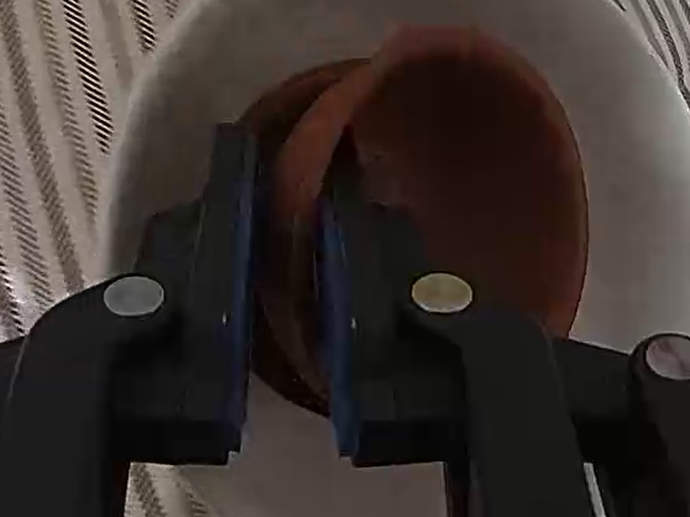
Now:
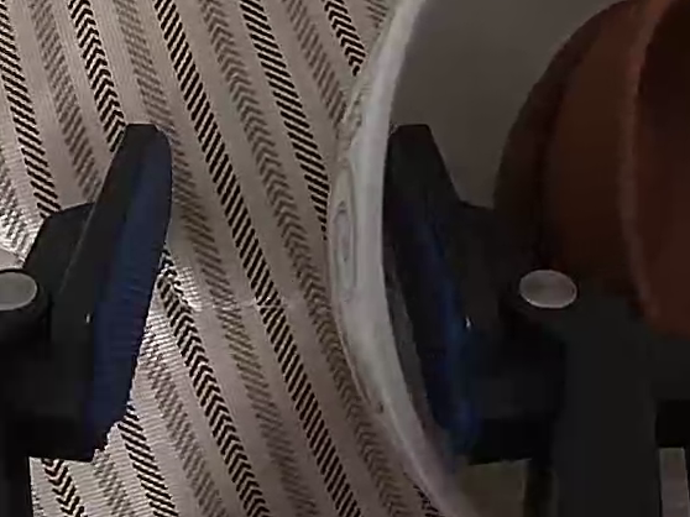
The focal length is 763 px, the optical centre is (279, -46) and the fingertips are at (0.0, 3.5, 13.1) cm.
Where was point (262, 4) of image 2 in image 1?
[95, 60]
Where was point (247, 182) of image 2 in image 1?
[70, 205]
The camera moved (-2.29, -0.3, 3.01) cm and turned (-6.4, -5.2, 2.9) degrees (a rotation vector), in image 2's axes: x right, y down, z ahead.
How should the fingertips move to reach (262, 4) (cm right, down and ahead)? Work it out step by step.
In image 1: (95, 60)
Lens distortion: small
With the camera's turn undone = (95, 60) rotated by (6.4, 5.2, -2.9) degrees = (172, -20)
Disparity in x = 172 − 262 = -90 px
Pixels from centre = 172 − 279 = -107 px
Depth = (focal length × move right − pixels from centre × move ahead) ÷ disparity = (763 × (-2.29) − (-107) × 3.01) ÷ (-90) = (-1747.27 − (-322.07)) ÷ (-90) = -1425.2 ÷ (-90) = 15.8 cm
Right of the camera = (x − centre x) × depth ÷ focal length = (262 − 279) × 15.8 ÷ 763 = -0.4 cm
Down from the camera = (y − centre y) × depth ÷ focal length = (4 − (-46)) × 15.8 ÷ 763 = 1.0 cm
From the fingertips = (right, down, depth) − fingertips = (-0.4, 1.0, 15.8) − (0.0, 3.5, 13.1) = (-0.4, -2.5, 2.7) cm
Is that point where the fingertips would close? no
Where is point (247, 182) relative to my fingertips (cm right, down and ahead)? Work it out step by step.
In image 1: (70, 205)
Lens distortion: too large to triangulate
Estimated depth ≈ 13.5 cm
Right of the camera ≈ -0.6 cm
Down from the camera ≈ 4.2 cm
From the fingertips = (right, down, depth) − fingertips = (-0.6, 4.2, 13.5) − (0.0, 3.5, 13.1) = (-0.6, 0.7, 0.4) cm
Is that point where the fingertips would close? yes
